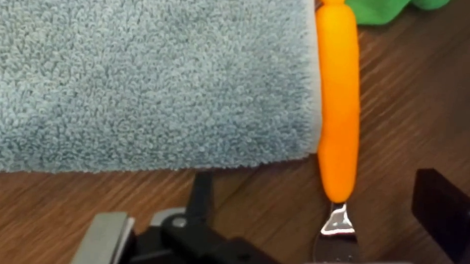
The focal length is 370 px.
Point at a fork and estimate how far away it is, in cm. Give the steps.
Pixel: (339, 102)
Opposite edges: (322, 120), (359, 120)
Size in pixels = 359 − 322 = 37 px
Real size ≈ 1.8 cm
Distance from the camera = focal length × real size / size in pixels = 370 × 1.8 / 37 = 18.0 cm
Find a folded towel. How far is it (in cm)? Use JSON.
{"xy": [120, 62], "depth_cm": 15.7}
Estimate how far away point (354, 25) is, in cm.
16.9
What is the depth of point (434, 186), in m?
0.144
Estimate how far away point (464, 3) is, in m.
0.178
